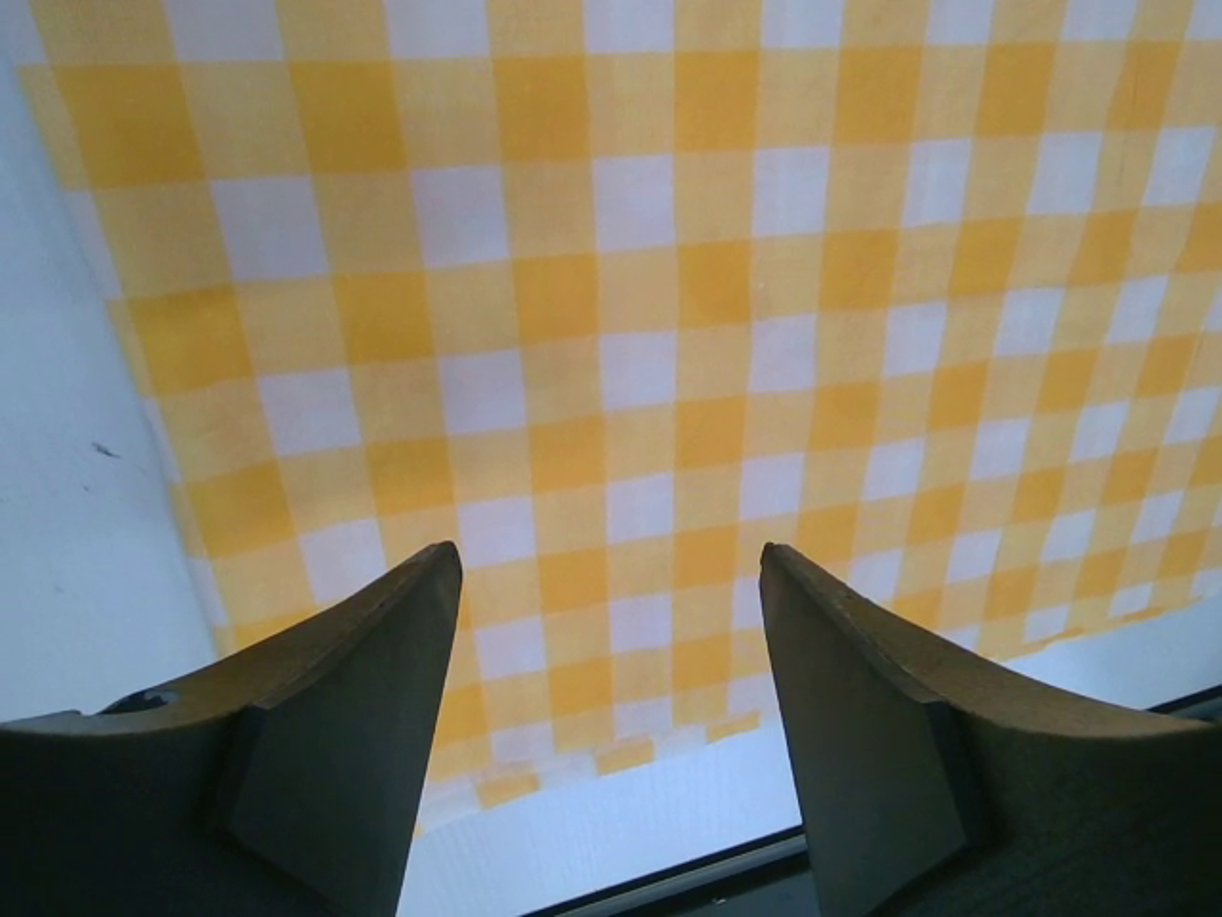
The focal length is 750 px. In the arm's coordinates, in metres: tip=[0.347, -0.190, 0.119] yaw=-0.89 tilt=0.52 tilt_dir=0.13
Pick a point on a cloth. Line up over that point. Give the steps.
Cloth: pixel (613, 295)
Spot straight below the gripper: (521, 394)
Offset right in the image ~ 0.030 m
Offset up in the image ~ 0.029 m
Image right, in the arm's axes = (cos(yaw), sin(yaw)) = (cos(-0.89), sin(-0.89)) = (0.629, -0.777)
Image up, in the arm's axes = (-sin(yaw), cos(yaw)) = (0.777, 0.629)
Move = offset right * image right + offset up * image up = 0.030 * (0.629, -0.777) + 0.029 * (0.777, 0.629) = (0.041, -0.005) m
Target = tip + move = (0.347, -0.190) + (0.041, -0.005) = (0.388, -0.195) m
Length of the move = sqrt(0.041**2 + (-0.005)**2) = 0.041 m
Already lined up (within 0.02 m)? 0.041 >= 0.02, so no
